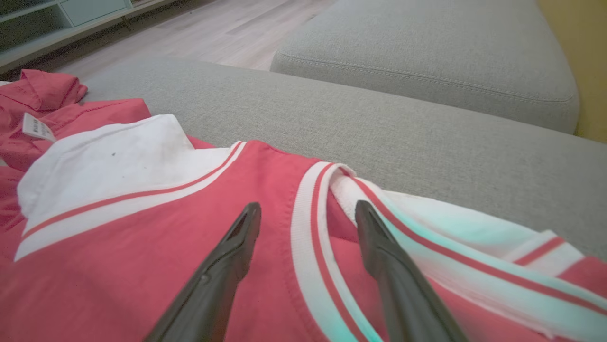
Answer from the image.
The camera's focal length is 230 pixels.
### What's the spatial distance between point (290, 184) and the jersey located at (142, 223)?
approx 8.0 centimeters

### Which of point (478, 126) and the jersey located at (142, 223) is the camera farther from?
It's point (478, 126).

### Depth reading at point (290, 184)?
Maybe 13.0 centimeters.

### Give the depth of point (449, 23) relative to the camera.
Somewhere near 42.6 centimeters.

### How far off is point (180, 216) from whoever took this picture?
That's 12.6 centimeters.

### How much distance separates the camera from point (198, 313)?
Approximately 6.1 centimeters.

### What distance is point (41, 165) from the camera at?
About 13.8 centimeters.

